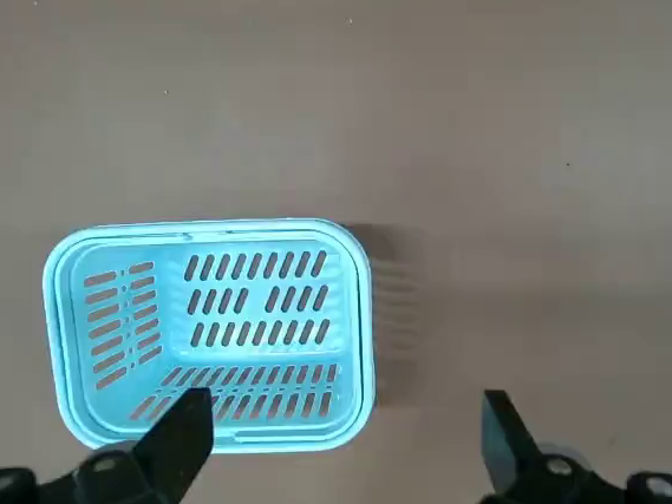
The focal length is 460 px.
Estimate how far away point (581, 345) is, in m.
0.628
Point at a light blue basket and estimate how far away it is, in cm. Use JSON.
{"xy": [249, 309], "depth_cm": 62.9}
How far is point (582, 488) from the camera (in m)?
0.090
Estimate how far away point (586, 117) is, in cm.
59.1
